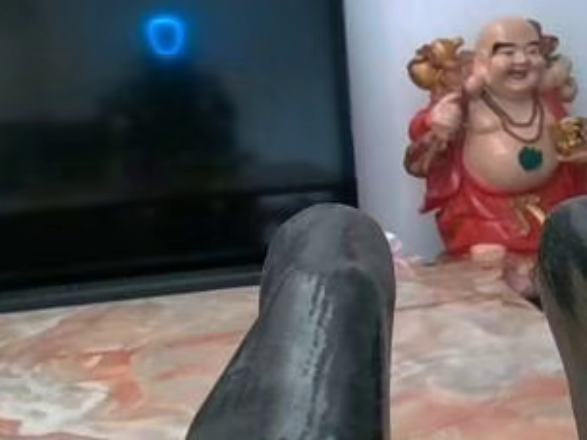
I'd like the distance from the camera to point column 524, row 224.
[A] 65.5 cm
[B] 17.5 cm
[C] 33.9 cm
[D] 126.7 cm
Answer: D
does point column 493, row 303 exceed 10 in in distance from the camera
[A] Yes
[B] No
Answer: A
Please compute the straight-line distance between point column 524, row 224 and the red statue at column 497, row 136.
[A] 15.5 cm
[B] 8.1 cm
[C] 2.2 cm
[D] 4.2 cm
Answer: A
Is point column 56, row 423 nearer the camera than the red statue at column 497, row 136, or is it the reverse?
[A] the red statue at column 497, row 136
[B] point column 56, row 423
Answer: B
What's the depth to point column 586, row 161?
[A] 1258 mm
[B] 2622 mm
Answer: A
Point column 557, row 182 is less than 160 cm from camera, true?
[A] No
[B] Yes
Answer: B
